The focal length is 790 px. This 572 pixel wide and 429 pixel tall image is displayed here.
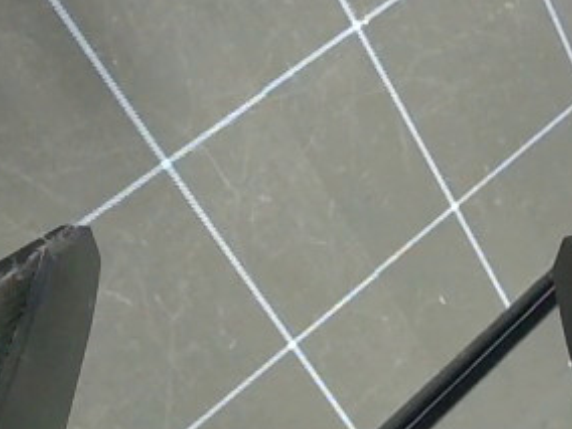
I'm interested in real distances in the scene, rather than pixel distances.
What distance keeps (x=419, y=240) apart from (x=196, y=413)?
0.448 ft

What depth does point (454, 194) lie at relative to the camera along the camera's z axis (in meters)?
0.405

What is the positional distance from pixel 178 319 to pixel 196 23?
13.1cm

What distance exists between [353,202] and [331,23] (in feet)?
0.283

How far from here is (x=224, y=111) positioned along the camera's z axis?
13.75 inches

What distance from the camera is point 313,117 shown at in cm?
36.6

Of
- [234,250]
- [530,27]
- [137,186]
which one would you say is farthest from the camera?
[530,27]

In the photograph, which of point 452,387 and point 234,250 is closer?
point 234,250

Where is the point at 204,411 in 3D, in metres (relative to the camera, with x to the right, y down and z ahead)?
(-0.037, 0.090, 0.375)

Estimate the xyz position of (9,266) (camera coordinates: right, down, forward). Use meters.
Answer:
(-0.041, 0.008, 0.123)

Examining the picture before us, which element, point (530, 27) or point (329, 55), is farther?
point (530, 27)

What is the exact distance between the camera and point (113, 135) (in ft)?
1.095

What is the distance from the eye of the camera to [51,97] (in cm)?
32.1

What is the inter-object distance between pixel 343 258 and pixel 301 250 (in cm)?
2.3

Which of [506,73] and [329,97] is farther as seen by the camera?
[506,73]

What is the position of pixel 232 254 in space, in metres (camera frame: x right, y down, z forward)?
(-0.024, 0.018, 0.365)

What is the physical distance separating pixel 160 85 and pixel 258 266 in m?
0.095

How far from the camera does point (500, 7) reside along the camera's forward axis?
0.393 m

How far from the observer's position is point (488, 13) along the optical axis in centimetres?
39.1

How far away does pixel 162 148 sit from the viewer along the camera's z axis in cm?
34.2

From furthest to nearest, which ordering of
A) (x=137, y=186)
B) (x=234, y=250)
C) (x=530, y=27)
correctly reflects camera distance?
(x=530, y=27)
(x=234, y=250)
(x=137, y=186)

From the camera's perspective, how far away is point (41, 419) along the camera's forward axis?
126 mm
